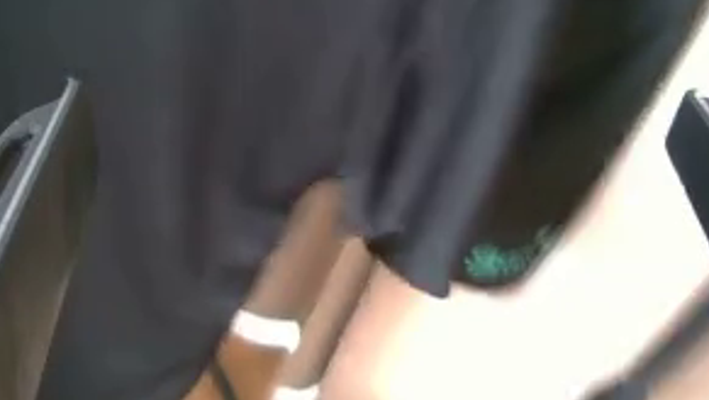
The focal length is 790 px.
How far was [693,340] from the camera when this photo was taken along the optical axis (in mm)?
428

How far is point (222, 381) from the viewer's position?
1.283 m

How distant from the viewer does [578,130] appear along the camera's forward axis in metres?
0.633

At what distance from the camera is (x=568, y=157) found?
2.129 feet

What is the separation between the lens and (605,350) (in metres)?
0.764

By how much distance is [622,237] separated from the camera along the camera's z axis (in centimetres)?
70.5

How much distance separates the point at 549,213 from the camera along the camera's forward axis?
698mm

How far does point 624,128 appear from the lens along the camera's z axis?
63.3 cm

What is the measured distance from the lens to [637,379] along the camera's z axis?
0.460 m
